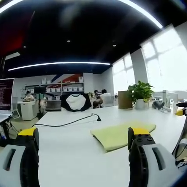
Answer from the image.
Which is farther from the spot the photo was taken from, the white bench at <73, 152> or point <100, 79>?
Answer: Point <100, 79>
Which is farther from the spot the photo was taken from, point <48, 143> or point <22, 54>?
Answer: Point <22, 54>
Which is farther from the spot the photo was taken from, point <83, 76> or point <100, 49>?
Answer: Point <83, 76>
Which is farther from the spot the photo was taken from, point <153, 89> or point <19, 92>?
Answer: Point <19, 92>
